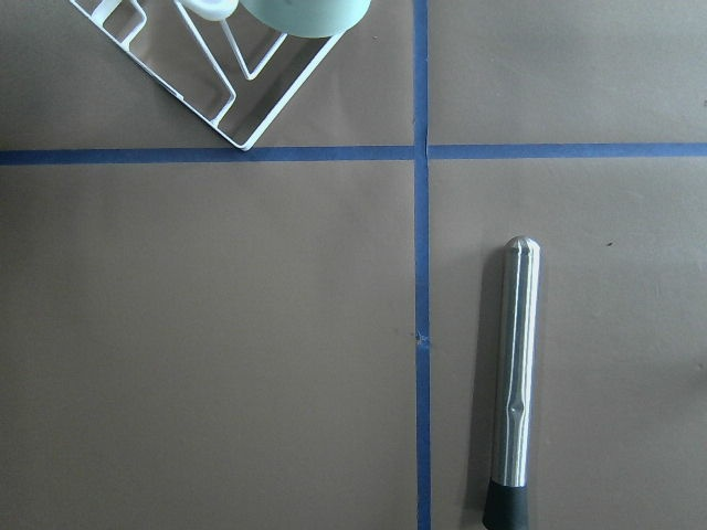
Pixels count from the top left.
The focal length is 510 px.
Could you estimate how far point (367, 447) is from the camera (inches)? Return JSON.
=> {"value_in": 14.6}
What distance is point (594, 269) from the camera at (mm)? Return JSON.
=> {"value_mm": 370}
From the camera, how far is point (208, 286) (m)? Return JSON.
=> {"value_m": 0.360}
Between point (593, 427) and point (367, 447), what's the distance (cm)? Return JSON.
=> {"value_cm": 16.7}
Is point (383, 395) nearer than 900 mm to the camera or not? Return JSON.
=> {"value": true}
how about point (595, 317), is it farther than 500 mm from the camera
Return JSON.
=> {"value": false}
